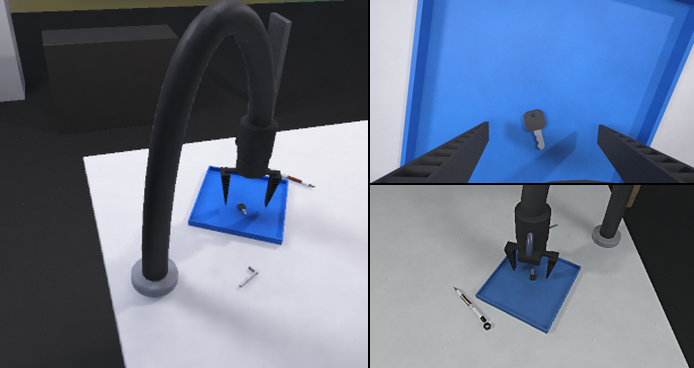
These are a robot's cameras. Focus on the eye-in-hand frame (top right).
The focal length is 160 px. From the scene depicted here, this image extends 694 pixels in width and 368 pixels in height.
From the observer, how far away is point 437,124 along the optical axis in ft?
0.478

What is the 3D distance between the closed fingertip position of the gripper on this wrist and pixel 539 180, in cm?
6.0

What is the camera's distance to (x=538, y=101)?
0.463 ft

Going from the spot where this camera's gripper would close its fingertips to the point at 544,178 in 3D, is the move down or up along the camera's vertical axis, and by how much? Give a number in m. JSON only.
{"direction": "down", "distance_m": 0.052}

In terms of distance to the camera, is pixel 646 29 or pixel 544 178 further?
pixel 544 178

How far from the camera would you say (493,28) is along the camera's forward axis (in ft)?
0.426

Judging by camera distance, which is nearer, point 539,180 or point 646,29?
point 646,29

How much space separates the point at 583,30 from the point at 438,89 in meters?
0.135

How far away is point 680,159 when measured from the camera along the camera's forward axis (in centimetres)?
15.4

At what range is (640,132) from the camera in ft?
0.475

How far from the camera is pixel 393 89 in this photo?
14.3cm

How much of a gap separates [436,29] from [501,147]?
4.63 inches

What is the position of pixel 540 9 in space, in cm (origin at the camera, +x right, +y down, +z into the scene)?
(0.7, -6.6, 12.7)

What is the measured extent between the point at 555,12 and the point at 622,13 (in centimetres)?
5.4

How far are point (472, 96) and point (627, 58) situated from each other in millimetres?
138

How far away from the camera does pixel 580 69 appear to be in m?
0.136

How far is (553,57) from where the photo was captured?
0.134 meters

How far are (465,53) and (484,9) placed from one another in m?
0.039

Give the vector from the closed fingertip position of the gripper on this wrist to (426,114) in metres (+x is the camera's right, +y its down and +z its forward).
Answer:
(-0.105, -0.013, 0.014)

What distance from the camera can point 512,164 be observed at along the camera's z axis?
0.153 metres

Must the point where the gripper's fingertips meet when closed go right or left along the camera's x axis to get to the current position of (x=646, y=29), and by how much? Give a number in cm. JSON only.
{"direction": "right", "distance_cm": 8.5}

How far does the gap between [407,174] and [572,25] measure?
138 millimetres

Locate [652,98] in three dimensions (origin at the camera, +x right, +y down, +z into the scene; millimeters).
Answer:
(107, 6, 140)

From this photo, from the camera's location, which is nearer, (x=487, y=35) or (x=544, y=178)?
(x=487, y=35)

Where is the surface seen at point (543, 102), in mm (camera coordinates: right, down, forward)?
(10, 10, 141)
